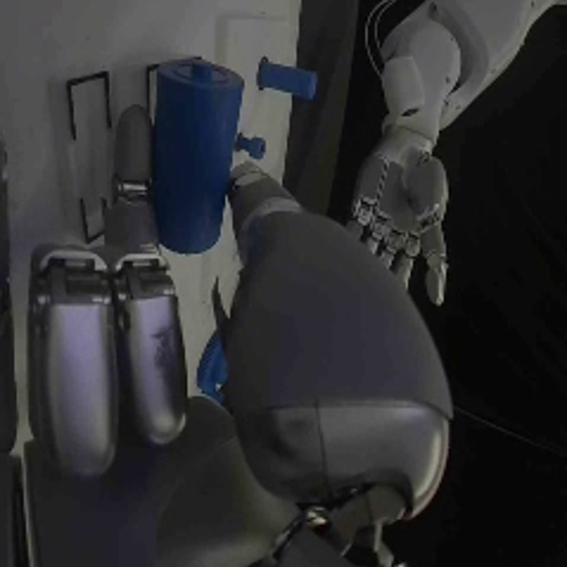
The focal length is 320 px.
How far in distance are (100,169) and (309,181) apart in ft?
1.373

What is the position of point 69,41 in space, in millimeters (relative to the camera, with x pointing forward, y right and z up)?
(84, -76, 71)

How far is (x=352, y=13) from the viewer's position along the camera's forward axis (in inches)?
20.47

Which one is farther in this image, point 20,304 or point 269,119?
point 269,119

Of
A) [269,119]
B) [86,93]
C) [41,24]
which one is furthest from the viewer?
[269,119]

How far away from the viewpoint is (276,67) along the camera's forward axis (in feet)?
0.707

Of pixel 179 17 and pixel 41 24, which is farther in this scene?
pixel 179 17

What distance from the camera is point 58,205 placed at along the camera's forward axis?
0.340ft

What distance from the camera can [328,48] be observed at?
42.0 centimetres

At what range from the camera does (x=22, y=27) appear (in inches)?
2.54

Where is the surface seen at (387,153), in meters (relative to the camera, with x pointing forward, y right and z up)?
(0.355, 0.125, 0.114)

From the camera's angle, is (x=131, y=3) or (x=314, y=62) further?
(x=314, y=62)

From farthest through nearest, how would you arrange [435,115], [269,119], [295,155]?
[295,155] → [435,115] → [269,119]

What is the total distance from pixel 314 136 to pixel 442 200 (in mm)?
219

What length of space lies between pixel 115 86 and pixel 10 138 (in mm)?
45

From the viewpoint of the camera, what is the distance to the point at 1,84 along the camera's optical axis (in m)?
0.065

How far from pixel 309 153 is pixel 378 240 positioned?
6.26 inches

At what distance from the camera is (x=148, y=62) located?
0.125 meters

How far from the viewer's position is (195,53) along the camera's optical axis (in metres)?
0.155

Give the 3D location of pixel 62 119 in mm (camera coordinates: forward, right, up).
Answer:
(93, -82, 49)

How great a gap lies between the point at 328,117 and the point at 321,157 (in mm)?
57

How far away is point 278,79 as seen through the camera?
8.54 inches
